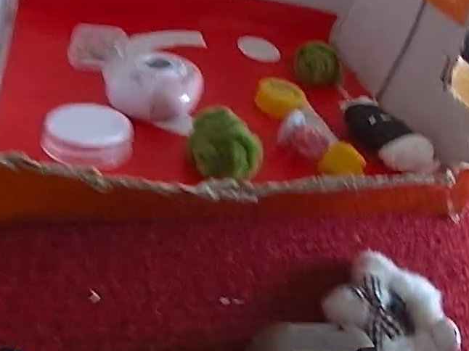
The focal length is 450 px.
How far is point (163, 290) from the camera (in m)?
0.163
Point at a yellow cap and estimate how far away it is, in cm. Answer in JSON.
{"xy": [276, 95], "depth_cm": 24.9}
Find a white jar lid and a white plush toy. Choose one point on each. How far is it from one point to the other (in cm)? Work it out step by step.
White jar lid: pixel (83, 134), depth: about 18.2 cm
White plush toy: pixel (385, 301), depth: about 16.5 cm
Gap in the image plane: about 14.1 cm
Depth gap = 18.2 - 16.5 = 1.7 cm
Total distance = sqrt(gap in the image plane^2 + depth gap^2) = sqrt(14.1^2 + 1.7^2) = 14.2 cm
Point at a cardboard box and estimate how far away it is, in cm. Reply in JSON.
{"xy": [397, 19], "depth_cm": 27.2}
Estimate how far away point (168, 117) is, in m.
0.212
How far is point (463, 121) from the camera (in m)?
0.230
